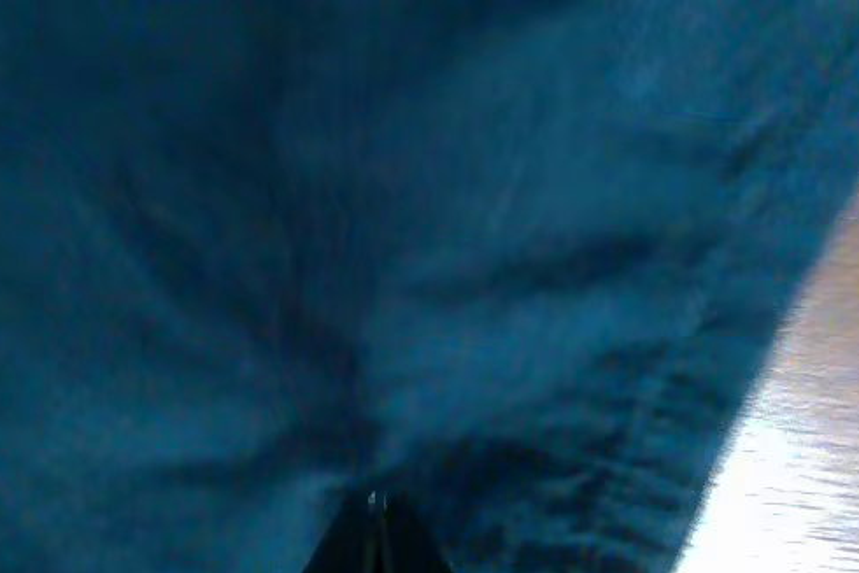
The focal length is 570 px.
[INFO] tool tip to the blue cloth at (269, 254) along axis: 1.2 in
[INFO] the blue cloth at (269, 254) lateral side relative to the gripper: left
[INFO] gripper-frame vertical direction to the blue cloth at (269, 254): up
